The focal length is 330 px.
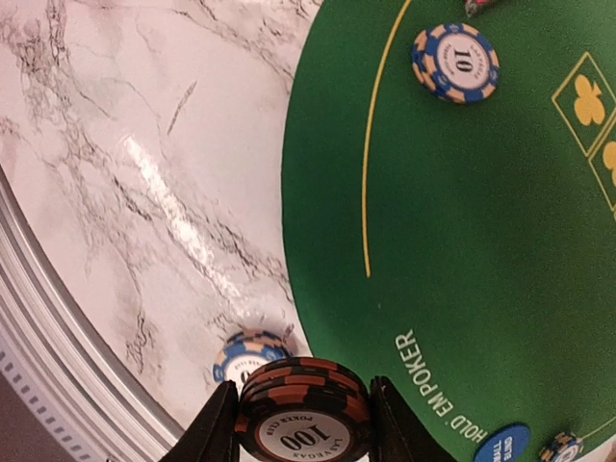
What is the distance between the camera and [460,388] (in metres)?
0.17

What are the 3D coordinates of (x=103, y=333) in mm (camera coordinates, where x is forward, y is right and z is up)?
(166, -116, -62)

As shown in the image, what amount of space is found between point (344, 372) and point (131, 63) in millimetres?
169

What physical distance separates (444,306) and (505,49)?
0.465 ft

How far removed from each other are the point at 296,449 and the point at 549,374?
194 millimetres

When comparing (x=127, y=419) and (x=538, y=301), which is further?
(x=127, y=419)

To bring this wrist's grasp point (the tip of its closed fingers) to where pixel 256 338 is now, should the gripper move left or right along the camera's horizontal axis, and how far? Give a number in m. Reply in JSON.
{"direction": "left", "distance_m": 0.022}

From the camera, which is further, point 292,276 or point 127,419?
point 127,419

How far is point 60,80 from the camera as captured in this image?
5.58 inches

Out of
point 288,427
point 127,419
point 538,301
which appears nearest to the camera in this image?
point 288,427

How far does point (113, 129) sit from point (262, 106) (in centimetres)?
7.9

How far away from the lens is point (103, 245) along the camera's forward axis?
157 millimetres

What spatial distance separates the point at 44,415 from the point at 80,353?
3.77 inches

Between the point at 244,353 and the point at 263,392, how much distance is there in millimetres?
70

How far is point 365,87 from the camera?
14.1cm

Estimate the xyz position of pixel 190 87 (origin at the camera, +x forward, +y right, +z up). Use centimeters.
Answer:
(14.4, -5.3, 6.8)

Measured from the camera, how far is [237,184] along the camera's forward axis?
151 millimetres

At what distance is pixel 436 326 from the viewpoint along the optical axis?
0.16m

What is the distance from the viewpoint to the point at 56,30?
0.14 metres

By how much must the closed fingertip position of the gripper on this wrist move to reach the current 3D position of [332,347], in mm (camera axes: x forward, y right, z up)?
(68, 15, -9)

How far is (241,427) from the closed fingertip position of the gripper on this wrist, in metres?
0.02

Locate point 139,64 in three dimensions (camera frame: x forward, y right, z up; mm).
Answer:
(141, -82, 83)

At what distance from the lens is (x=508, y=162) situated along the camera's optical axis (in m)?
0.14

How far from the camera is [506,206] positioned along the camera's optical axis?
0.15m

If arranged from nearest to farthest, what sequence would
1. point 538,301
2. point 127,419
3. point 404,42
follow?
1. point 404,42
2. point 538,301
3. point 127,419

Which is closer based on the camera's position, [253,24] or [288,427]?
[288,427]

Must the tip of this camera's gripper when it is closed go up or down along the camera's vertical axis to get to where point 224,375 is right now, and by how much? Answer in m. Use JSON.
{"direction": "down", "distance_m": 0.020}
